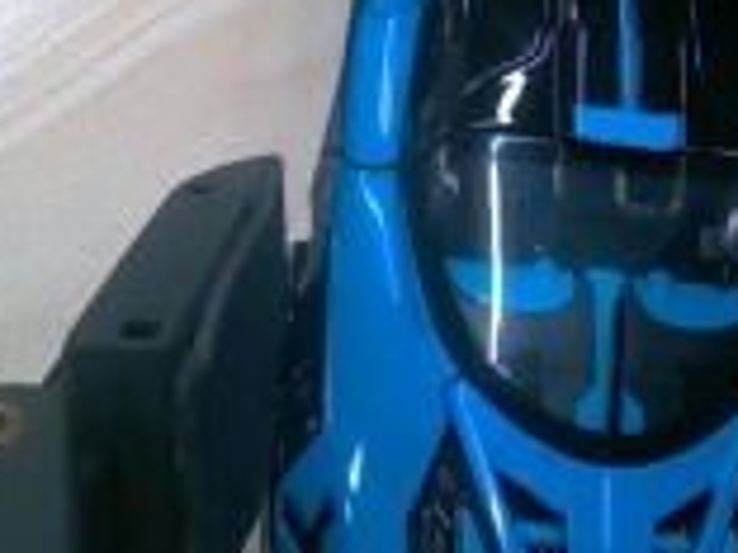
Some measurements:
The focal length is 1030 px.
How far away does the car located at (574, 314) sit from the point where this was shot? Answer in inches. 4.0 in.
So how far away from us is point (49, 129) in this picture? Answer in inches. 5.8 in.
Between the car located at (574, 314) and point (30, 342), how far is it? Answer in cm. 6.9 cm.
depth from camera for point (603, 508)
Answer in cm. 10.1 cm.
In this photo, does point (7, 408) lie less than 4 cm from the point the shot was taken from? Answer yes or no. No.
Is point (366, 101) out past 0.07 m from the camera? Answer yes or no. Yes.
